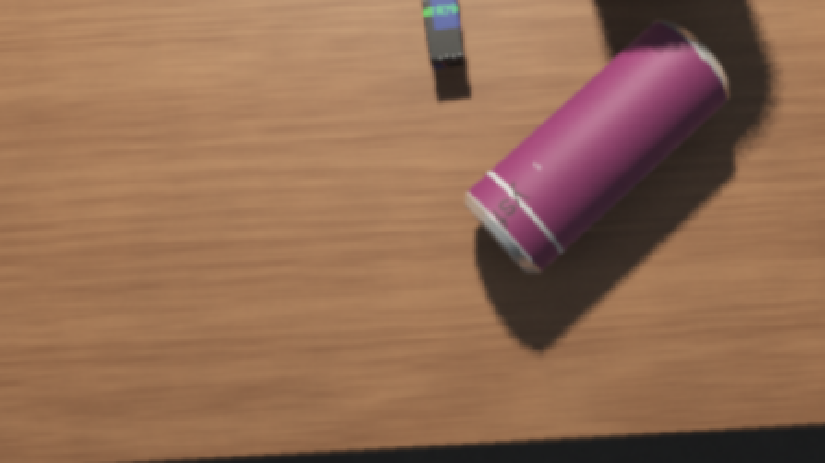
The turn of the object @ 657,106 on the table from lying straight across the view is 42 deg.
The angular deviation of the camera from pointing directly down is 7 deg.
